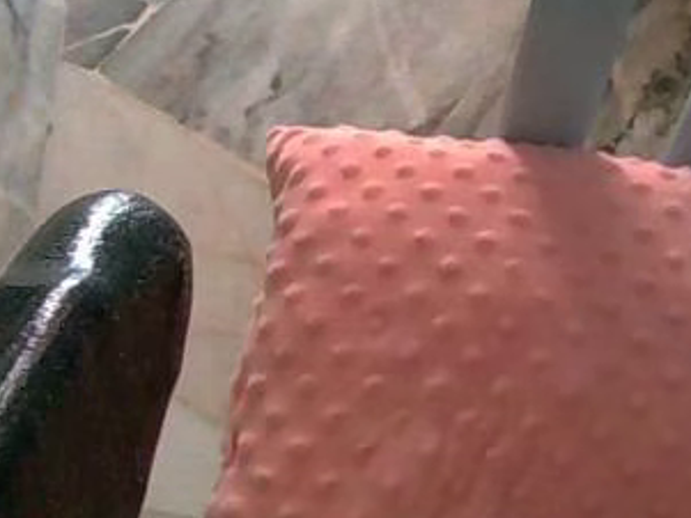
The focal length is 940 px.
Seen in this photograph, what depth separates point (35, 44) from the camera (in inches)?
36.36

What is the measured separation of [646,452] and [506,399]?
0.059 m

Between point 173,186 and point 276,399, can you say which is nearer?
point 276,399

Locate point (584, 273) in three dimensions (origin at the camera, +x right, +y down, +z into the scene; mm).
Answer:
(105, 7, 405)

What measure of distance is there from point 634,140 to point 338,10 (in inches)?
12.86

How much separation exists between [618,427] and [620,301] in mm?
55

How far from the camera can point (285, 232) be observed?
0.446m

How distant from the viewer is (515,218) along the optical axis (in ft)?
1.395

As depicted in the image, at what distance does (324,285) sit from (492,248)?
7.7cm

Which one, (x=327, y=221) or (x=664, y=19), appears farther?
(x=664, y=19)

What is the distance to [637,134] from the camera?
0.896 meters

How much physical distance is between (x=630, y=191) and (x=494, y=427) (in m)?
0.134

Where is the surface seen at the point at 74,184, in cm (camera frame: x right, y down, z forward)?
(-24.3, -6.7, 86.1)

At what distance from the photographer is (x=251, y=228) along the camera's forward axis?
0.845 m

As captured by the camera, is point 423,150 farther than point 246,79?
No

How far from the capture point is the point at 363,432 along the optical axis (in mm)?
395

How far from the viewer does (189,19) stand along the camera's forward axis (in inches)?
36.95

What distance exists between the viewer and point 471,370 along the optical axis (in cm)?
39.3

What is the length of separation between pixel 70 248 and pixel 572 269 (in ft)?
1.125

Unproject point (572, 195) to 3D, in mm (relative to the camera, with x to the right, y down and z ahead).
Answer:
(107, -29, 432)

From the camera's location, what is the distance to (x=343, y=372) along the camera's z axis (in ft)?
1.330
